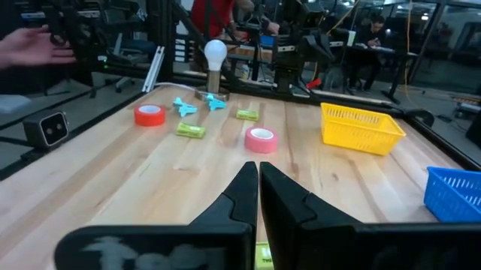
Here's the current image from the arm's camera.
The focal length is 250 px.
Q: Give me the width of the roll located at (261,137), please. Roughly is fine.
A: I'd say 6 cm.
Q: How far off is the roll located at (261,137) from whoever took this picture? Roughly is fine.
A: It's roughly 47 cm from the lens.
